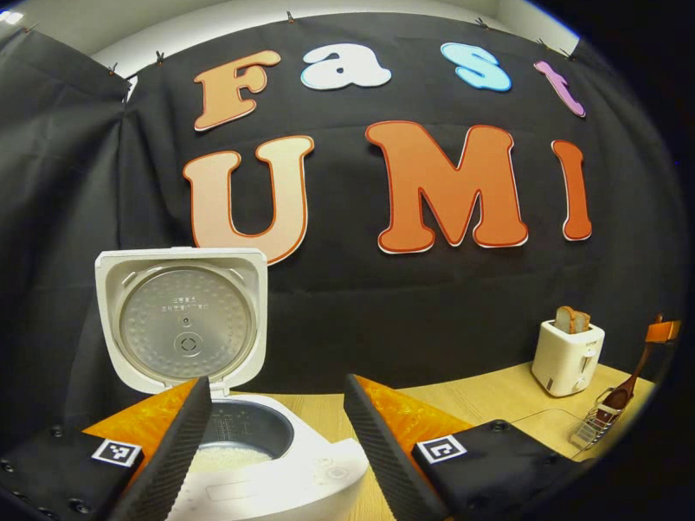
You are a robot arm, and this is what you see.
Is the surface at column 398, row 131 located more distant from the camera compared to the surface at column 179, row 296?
Yes

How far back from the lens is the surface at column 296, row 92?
53.8 centimetres

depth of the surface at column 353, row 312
54.3 centimetres

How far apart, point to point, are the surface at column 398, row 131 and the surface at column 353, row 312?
41.0 centimetres

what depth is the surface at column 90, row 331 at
42.9 centimetres

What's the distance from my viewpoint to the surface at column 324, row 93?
52.8 centimetres

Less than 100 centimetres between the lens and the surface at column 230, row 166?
Yes

